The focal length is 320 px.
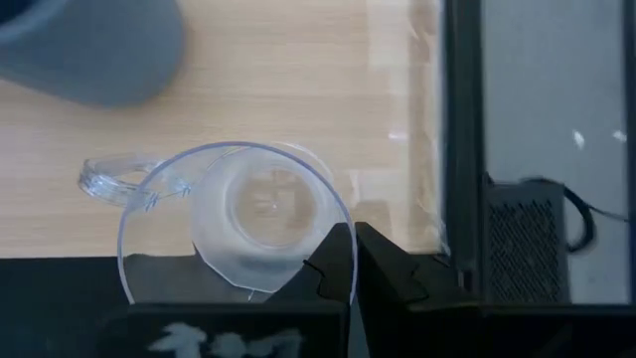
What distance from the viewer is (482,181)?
0.199 metres

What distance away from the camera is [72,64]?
11.5cm

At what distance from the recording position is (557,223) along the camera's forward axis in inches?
25.30

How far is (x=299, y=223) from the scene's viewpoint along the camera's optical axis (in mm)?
177

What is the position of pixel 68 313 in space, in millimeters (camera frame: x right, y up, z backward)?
(-144, -76, -183)

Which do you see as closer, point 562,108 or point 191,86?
point 191,86

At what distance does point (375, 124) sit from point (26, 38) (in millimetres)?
154

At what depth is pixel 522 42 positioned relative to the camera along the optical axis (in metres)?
1.152

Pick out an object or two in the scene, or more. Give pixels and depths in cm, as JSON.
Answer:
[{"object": "cup", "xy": [253, 214], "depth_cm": 17.4}]

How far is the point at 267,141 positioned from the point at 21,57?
0.352 ft

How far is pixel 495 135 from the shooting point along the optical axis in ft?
3.731

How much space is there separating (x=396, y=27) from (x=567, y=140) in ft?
4.296

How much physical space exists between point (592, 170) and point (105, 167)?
1.517 metres

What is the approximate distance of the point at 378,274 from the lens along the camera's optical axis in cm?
7.4

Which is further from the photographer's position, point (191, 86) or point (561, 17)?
point (561, 17)

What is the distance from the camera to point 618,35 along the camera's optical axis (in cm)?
120.7

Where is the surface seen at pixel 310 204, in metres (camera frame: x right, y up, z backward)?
(-0.005, -0.013, -0.178)

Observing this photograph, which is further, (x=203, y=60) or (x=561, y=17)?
(x=561, y=17)
